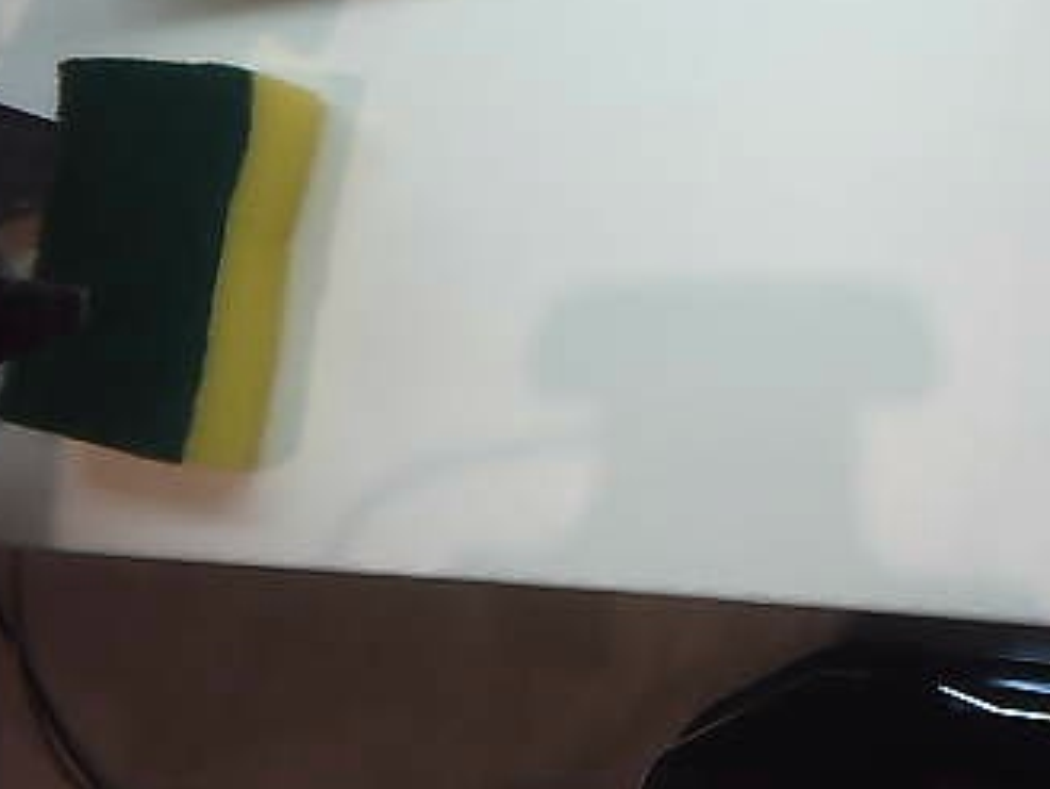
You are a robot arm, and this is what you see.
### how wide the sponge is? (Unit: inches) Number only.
2.8

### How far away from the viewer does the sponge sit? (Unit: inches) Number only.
14.9

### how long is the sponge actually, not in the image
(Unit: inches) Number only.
4.0

